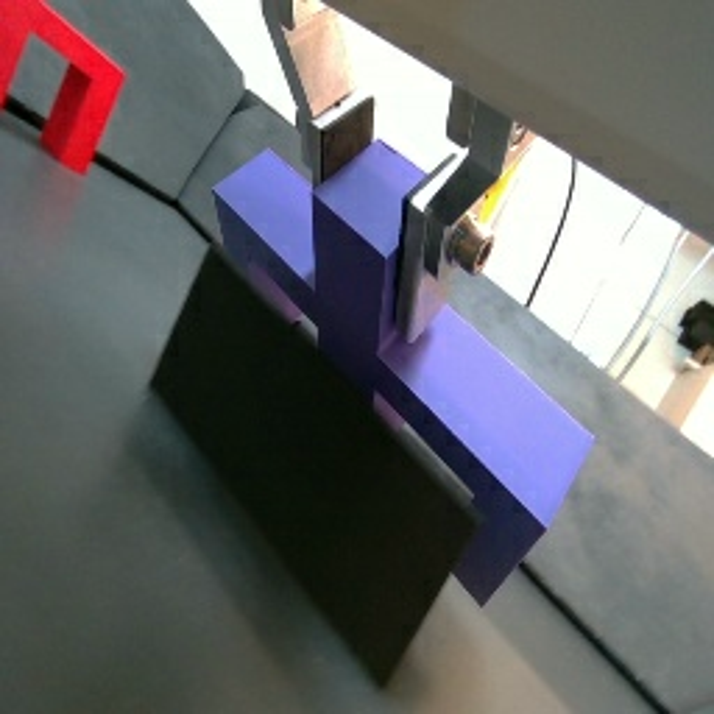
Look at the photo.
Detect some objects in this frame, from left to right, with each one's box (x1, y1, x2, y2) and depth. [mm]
1. red arch block: [0, 0, 126, 173], 312 mm
2. black rectangular panel: [153, 251, 477, 681], 133 mm

